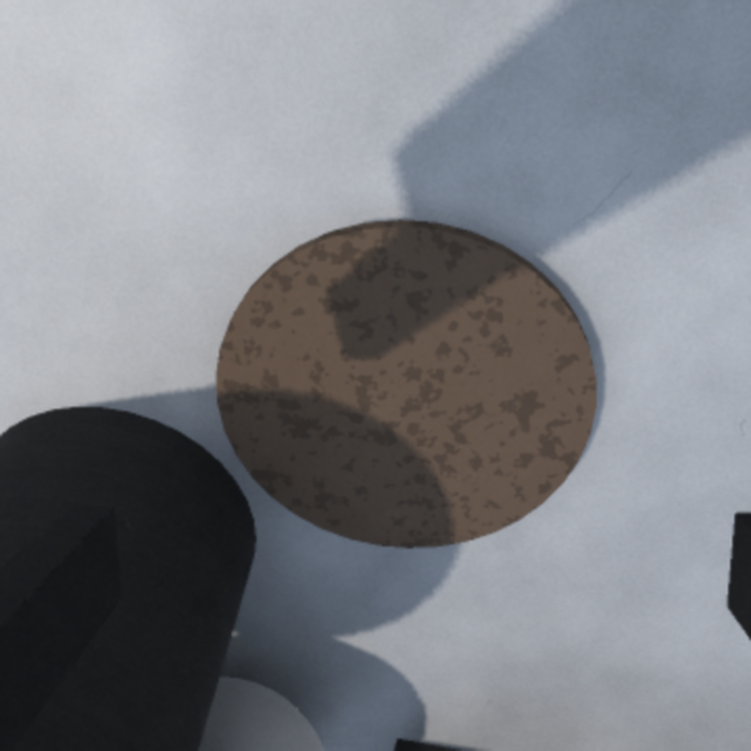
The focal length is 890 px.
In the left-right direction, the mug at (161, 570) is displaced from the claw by 5.4 centimetres left.
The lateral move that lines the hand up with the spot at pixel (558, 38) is 2.5 centimetres right.
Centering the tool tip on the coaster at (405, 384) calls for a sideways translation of 0.4 centimetres left.
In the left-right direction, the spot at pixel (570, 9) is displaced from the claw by 2.7 centimetres right.
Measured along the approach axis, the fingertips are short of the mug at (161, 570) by 3.6 centimetres.
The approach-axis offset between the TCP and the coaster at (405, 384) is 6.2 centimetres.
